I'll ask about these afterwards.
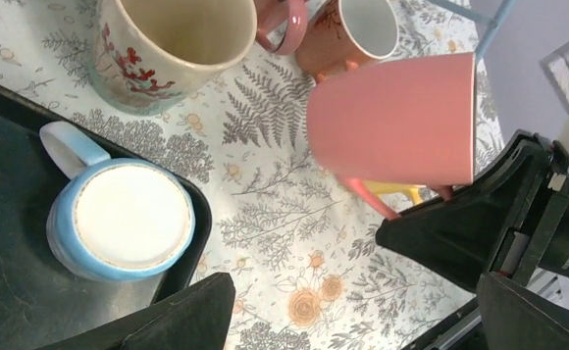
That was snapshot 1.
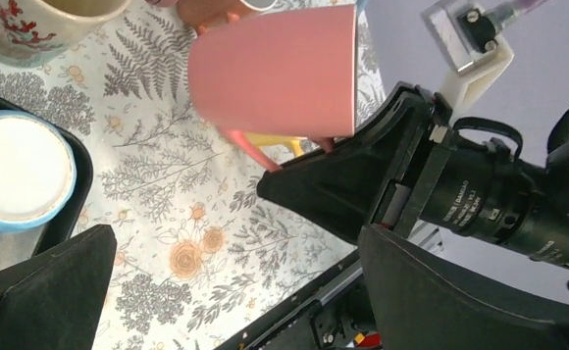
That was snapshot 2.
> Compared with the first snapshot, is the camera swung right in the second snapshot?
yes
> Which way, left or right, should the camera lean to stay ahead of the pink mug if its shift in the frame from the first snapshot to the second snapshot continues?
left
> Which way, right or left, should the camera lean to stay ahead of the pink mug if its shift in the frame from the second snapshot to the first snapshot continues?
right
